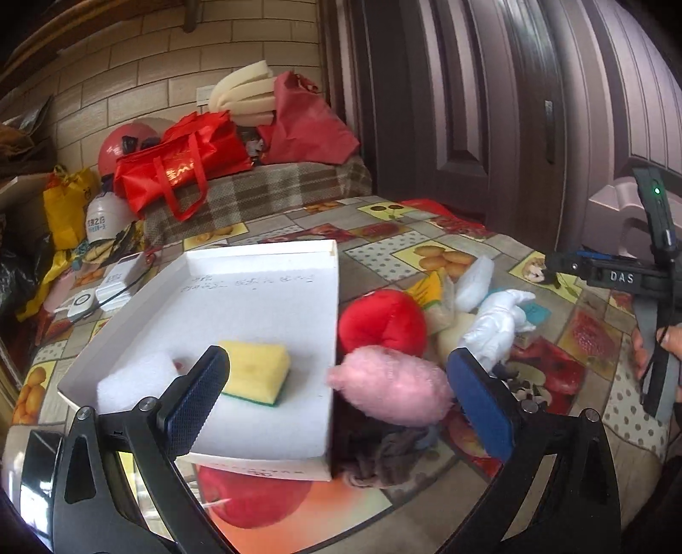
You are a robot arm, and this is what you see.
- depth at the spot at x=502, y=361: 0.164 meters.
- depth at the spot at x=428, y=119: 0.769 meters.
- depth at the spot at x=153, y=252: 0.507 meters.
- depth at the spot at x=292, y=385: 0.193 meters.
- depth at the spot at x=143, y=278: 0.387 meters.
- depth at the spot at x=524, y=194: 0.466 meters.
